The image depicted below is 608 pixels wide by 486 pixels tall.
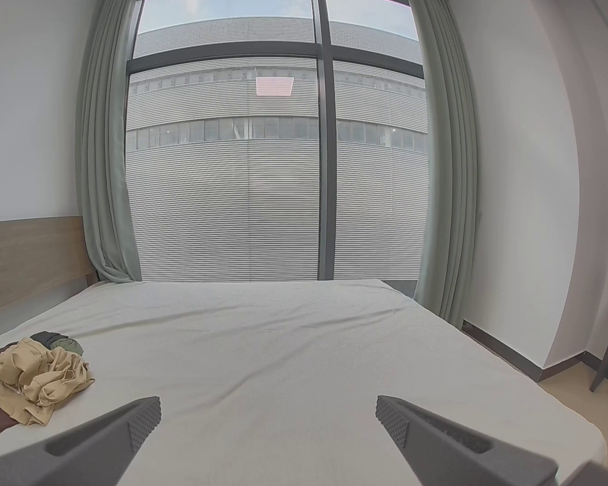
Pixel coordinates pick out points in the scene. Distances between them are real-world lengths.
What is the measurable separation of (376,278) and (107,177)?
1912 mm

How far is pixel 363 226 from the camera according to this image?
1.561 meters

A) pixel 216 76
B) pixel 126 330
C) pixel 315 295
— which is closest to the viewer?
pixel 126 330

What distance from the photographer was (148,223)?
4.511ft

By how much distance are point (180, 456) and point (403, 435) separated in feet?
1.370

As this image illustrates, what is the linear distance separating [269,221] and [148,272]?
917 mm

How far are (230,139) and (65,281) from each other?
135.5cm

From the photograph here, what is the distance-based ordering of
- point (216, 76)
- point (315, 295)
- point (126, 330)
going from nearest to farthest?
point (126, 330)
point (315, 295)
point (216, 76)

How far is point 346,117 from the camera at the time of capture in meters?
1.495

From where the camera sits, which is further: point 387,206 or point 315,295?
point 387,206

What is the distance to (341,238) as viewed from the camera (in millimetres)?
1542

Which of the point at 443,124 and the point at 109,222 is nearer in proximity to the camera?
the point at 109,222

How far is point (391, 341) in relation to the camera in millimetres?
715

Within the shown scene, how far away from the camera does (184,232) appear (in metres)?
1.440

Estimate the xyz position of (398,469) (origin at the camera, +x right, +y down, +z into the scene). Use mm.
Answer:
(175, 357, 264)

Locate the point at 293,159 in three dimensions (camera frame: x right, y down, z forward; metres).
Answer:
(-0.059, -0.557, 1.553)

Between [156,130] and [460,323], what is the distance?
8.419ft

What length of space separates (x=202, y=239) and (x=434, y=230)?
1.551m

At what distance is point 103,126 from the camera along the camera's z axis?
1120mm

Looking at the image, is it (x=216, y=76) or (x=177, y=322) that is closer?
(x=177, y=322)

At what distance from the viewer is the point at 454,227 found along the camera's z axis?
1.502 m

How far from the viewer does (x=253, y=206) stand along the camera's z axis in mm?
1529

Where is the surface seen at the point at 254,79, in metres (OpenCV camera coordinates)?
(-0.296, -1.140, 1.445)
